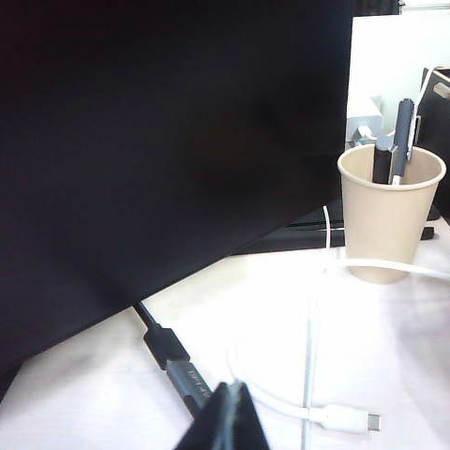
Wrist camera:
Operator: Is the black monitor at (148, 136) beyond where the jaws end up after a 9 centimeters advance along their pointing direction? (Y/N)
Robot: Y
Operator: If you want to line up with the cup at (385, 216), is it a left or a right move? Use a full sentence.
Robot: In the photo, the cup at (385, 216) is found to the right of the gripper.
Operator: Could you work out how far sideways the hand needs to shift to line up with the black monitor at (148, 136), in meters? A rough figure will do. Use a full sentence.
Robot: Measured sideways from the fingers, the position of the black monitor at (148, 136) is 0.06 meters left.
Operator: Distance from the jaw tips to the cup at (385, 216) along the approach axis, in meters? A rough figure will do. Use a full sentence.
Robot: The gripper's remaining advance to be level with the cup at (385, 216) is 0.20 meters.
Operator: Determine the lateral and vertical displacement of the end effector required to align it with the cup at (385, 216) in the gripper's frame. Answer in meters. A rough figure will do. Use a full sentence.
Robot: The alignment correction needed for the cup at (385, 216) in the tool frame is 0.08 meters right and 0.06 meters down.
